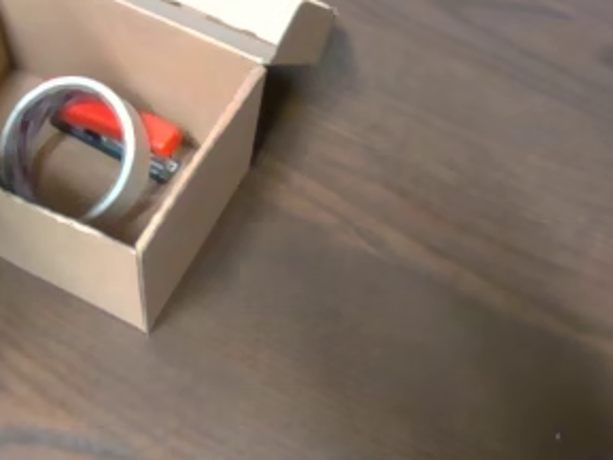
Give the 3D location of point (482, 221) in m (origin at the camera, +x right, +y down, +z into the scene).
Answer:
(0.114, -0.005, 0.468)

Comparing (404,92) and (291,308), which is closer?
(291,308)

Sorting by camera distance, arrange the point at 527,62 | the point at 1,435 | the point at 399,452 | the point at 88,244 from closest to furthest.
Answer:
1. the point at 88,244
2. the point at 1,435
3. the point at 399,452
4. the point at 527,62

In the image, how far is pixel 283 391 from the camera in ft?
1.268

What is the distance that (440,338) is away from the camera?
1.378 feet

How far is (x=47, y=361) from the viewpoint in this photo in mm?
371

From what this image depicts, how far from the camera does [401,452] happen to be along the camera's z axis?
0.380 m

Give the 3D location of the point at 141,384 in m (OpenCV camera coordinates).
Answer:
(-0.093, 0.087, 0.374)

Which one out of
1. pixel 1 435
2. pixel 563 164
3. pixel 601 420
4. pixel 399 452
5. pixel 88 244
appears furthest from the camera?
pixel 563 164

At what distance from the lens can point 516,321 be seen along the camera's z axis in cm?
43.4

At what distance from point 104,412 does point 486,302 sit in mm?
239

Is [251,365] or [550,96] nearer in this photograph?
[251,365]

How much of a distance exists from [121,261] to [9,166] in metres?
0.137

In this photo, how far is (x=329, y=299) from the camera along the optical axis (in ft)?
1.379

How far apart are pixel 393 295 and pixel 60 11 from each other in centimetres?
26.7

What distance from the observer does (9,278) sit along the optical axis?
0.392 meters

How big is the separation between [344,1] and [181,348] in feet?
1.034

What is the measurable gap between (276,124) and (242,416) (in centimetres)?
20.7

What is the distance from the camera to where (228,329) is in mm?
399

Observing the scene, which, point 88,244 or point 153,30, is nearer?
point 88,244

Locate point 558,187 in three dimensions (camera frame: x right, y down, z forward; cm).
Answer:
(17.1, -2.8, 49.3)

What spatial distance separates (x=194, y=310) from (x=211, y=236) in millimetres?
51

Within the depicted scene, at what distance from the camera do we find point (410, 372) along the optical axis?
1.331ft
